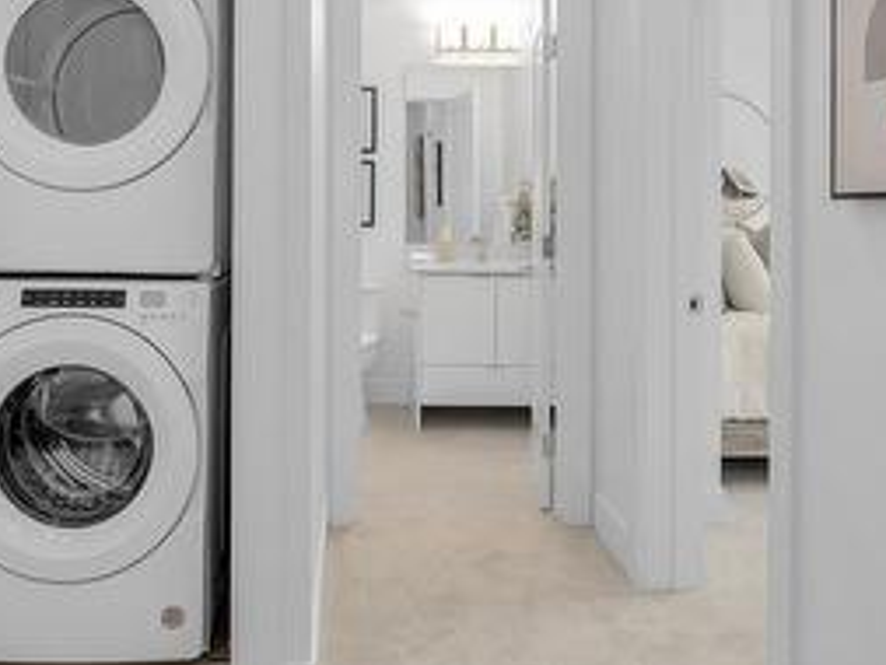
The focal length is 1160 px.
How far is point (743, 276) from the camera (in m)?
4.83
